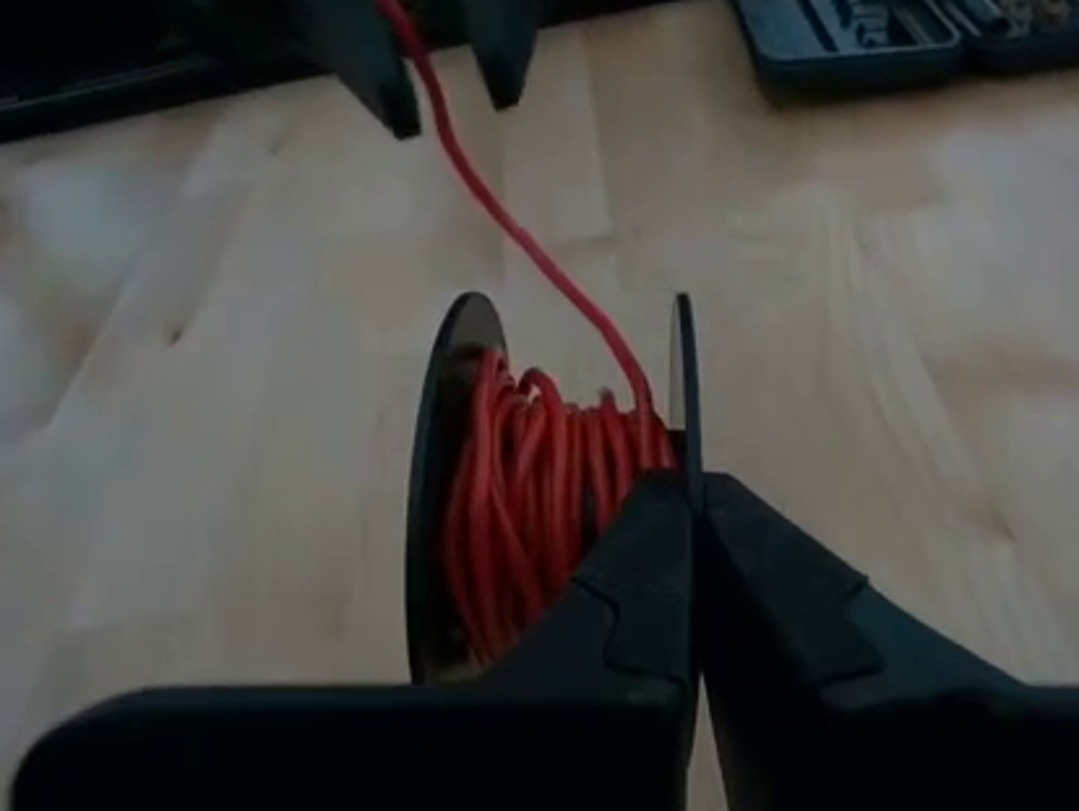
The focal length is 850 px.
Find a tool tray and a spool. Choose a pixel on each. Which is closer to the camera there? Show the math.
Tool tray: pixel (830, 27), depth ≈ 40.7 cm
Spool: pixel (436, 645), depth ≈ 10.3 cm
Comparison: 10.3 < 40.7
Closer: spool
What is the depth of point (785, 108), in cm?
38.1
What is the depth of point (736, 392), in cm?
25.9
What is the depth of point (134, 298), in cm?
35.8
